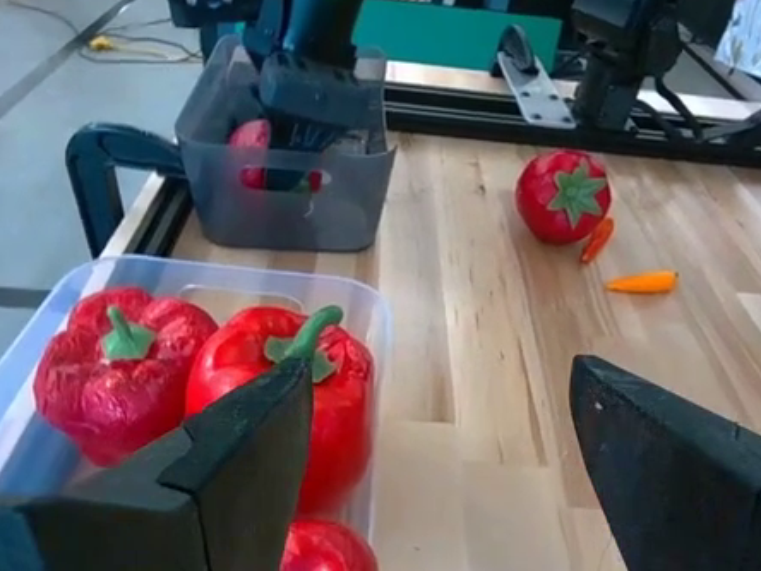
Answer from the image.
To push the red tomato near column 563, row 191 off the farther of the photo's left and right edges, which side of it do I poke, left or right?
right
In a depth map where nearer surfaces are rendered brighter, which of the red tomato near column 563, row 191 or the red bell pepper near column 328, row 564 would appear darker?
the red tomato
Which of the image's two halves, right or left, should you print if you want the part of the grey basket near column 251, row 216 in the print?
left
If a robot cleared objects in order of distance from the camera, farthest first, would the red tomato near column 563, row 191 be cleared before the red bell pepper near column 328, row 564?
yes
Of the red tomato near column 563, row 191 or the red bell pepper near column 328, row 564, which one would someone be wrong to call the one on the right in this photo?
the red bell pepper
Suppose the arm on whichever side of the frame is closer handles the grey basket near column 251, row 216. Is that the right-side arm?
no
